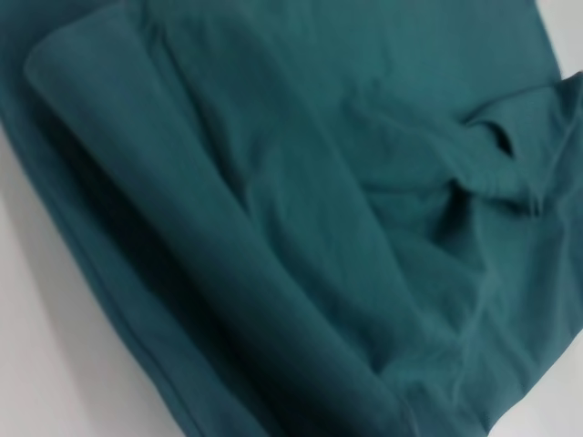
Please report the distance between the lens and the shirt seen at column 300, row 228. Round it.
27 cm
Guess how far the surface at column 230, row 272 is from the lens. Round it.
23 cm
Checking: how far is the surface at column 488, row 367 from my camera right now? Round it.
34 cm
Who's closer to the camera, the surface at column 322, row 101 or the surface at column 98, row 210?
the surface at column 98, row 210
